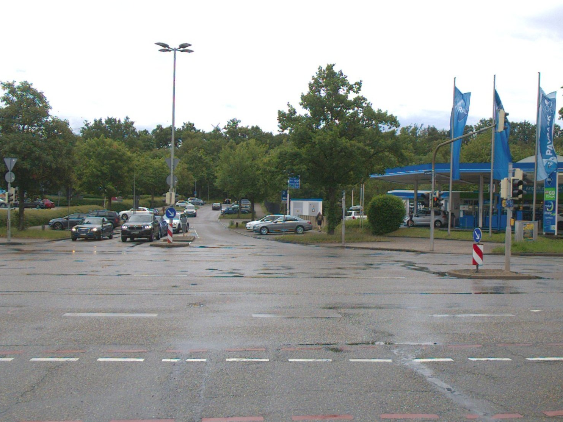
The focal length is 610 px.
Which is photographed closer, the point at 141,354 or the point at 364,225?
the point at 141,354

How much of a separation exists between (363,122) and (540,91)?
448 inches

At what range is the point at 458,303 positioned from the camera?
38.2 feet

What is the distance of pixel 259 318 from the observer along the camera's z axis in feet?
32.2

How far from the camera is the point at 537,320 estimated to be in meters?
9.87

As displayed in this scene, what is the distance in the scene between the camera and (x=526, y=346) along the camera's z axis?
7.82 meters

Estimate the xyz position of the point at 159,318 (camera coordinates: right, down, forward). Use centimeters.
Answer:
(-190, 161, 960)

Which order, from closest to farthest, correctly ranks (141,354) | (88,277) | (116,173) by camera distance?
(141,354), (88,277), (116,173)

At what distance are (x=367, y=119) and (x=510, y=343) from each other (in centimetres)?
3383

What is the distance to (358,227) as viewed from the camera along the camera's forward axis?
49065 mm

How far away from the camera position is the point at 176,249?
30912 millimetres

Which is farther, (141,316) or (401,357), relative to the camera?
(141,316)

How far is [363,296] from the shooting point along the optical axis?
12.6 meters

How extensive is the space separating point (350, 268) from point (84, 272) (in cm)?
823

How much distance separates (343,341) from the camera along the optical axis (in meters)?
8.02

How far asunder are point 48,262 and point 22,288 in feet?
24.5

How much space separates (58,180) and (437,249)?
25311mm

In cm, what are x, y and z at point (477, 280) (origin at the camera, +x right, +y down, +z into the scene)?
(546, 183, 1686)

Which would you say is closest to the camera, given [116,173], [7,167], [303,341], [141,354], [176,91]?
[141,354]

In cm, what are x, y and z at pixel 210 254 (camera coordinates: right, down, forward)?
(-313, 183, 2698)

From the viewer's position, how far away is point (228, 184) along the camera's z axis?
64385mm

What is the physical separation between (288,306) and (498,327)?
370cm

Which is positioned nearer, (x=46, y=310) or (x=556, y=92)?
(x=46, y=310)
